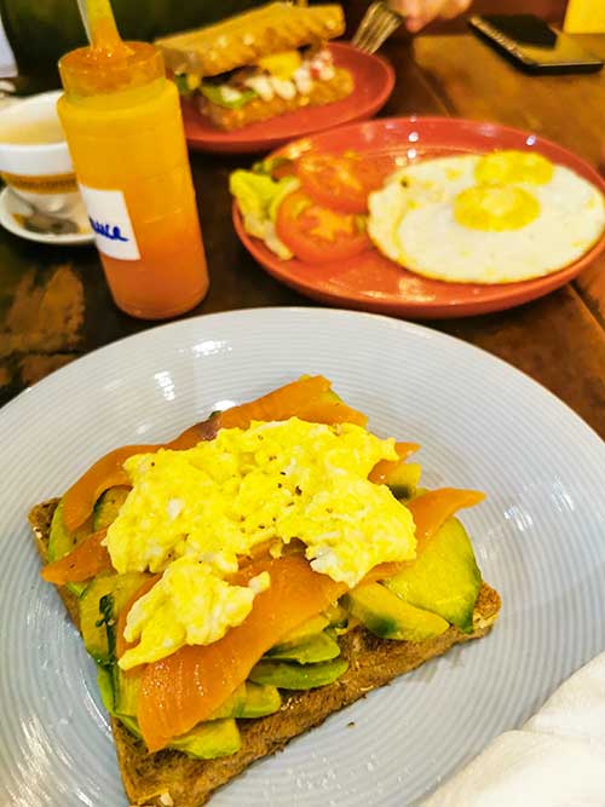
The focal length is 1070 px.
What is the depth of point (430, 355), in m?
0.460
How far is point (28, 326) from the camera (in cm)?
51.4
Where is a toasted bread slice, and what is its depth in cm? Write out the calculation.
Pixel: (277, 103)
Endpoints: (209, 119), (352, 85)
Apparent size = √((352 - 209)² + (119 - 85)²) = 147 px
Physical size ≈ 9.3 cm
Depth = focal length × physical size / apparent size = 1070 × 9.3 / 147 = 67.7 cm
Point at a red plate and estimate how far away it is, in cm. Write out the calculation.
Pixel: (306, 117)
Endpoints: (192, 147), (393, 76)
Apparent size = √((393 - 192)² + (147 - 76)²) = 213 px
Physical size ≈ 13.7 cm
Depth = focal length × physical size / apparent size = 1070 × 13.7 / 213 = 68.8 cm
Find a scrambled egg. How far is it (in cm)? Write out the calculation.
Pixel: (243, 517)
Endpoints: (117, 570), (396, 459)
Apparent size = √((396 - 117)² + (570 - 459)²) = 300 px
Physical size ≈ 10.2 cm
Depth = focal length × physical size / apparent size = 1070 × 10.2 / 300 = 36.4 cm
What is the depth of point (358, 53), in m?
0.753
